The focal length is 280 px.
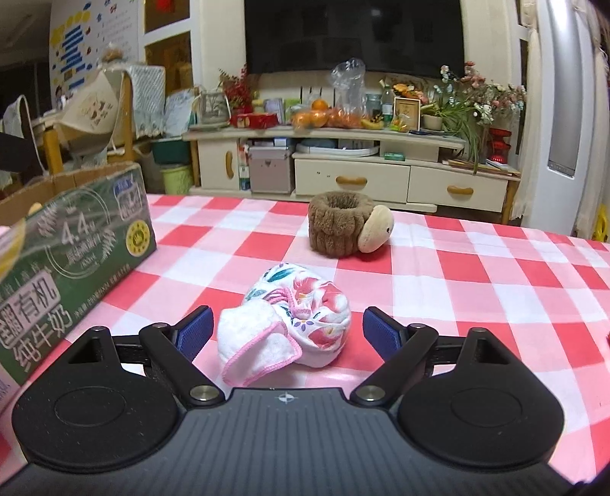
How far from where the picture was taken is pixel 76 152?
121.6 centimetres

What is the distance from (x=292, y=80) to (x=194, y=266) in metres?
1.316

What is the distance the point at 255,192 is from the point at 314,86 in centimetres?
61.9

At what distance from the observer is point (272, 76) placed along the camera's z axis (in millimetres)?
1285

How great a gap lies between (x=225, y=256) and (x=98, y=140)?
4.622 feet

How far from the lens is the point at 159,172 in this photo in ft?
5.255

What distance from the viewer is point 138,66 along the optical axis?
3.474 ft

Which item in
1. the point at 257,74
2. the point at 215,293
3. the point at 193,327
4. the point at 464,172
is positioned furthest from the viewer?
the point at 257,74

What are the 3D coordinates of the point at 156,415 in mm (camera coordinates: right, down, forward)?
(-27, 36, 45)

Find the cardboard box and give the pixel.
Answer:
[76, 237]

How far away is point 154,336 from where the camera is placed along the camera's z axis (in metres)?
0.079

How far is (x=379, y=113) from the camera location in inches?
47.98

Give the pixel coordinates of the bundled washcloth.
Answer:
(286, 318)

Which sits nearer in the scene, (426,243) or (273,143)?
(426,243)

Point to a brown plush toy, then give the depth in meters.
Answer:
[343, 228], 0.252 meters

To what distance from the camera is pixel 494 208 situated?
1.061 meters

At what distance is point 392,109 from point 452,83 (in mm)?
352

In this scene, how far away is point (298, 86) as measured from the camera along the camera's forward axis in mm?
1287

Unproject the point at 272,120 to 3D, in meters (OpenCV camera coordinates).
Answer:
(-0.081, -0.535, 1.175)

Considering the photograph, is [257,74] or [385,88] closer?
[385,88]

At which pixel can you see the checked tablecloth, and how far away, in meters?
(476, 275), 0.242 meters
